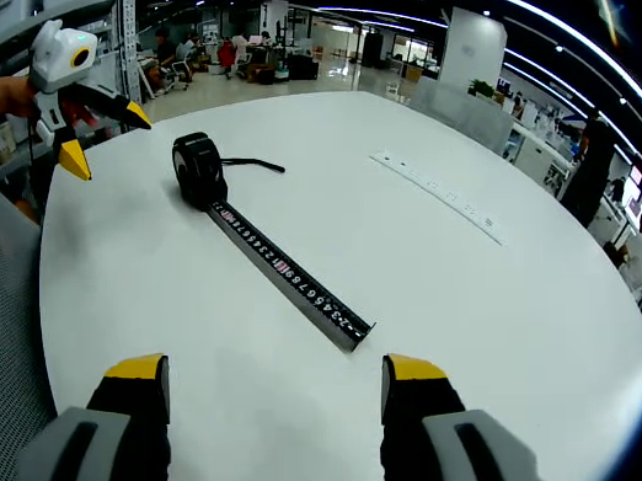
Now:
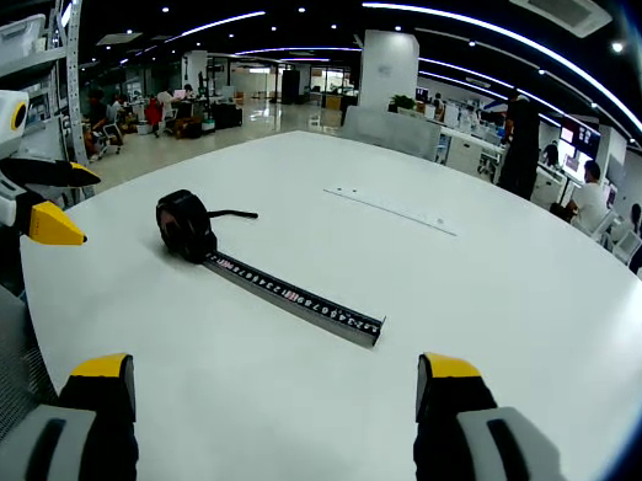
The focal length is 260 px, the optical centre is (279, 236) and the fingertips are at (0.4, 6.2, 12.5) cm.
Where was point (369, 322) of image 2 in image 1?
[356, 323]
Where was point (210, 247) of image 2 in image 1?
[220, 196]
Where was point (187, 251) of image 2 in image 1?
[191, 195]
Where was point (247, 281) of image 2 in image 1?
[243, 239]
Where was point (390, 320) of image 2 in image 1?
[380, 326]
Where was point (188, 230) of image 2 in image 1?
[195, 175]
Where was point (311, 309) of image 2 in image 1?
[297, 288]
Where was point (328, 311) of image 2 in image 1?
[315, 296]
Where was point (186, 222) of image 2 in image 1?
[194, 166]
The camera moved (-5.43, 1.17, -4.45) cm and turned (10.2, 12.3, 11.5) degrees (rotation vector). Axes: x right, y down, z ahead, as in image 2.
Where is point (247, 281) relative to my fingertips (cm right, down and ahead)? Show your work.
In image 1: (243, 239)
Lens distortion: small
Corrected for the turn = (243, 239) rotated by (-10.2, -12.3, -11.5) degrees = (189, 301)
Disparity in x = 189 - 247 = -58 px
Pixels from centre = 189 - 279 = -90 px
Depth = (focal length · move right - pixels from centre · move ahead) / disparity = (260 · (-5.43) - (-90) · (-4.45)) / (-58) = (-1411.8 - 400.5) / (-58) = -1812.3 / (-58) = 31.2 cm
Right of the camera = (x - centre x) · depth / focal length = (247 - 279) · 31.2 / 260 = -3.8 cm
Down from the camera = (y - centre y) · depth / focal length = (281 - 236) · 31.2 / 260 = 5.4 cm
From the fingertips = (right, down, depth) - fingertips = (-3.8, 5.4, 31.2) - (0.4, 6.2, 12.5) = (-4.2, -0.8, 18.7) cm
Between the fingers? no
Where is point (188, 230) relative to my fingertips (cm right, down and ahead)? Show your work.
In image 1: (195, 175)
Lens distortion: small
Corrected for the turn = (195, 175) rotated by (-10.2, -12.3, -11.5) degrees = (123, 244)
Disparity in x = 123 - 188 = -65 px
Pixels from centre = 123 - 279 = -156 px
Depth = (focal length · move right - pixels from centre · move ahead) / disparity = (260 · (-5.43) - (-156) · (-4.45)) / (-65) = (-1411.8 - 694.2) / (-65) = -2106 / (-65) = 32.4 cm
Right of the camera ≈ -11.8 cm
Down from the camera ≈ -0.8 cm
From the fingertips = (right, down, depth) - fingertips = (-11.8, -0.8, 32.4) - (0.4, 6.2, 12.5) = (-12.2, -7.0, 19.9) cm
Between the fingers? no
